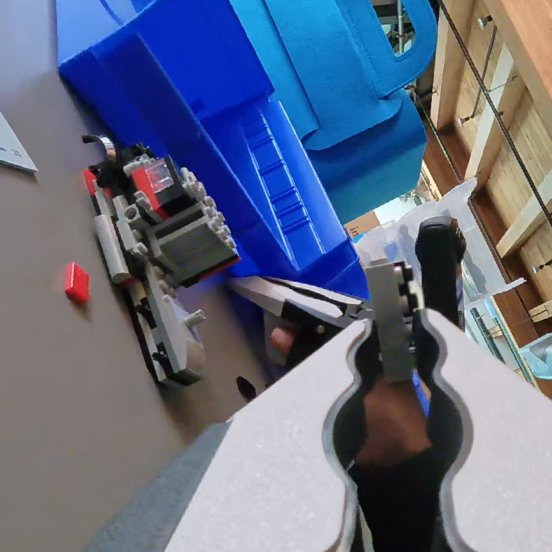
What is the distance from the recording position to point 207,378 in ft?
0.934

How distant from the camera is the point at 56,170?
0.266 metres

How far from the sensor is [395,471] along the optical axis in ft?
1.166

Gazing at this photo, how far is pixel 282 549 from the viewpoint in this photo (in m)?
0.067

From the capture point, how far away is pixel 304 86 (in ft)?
2.351
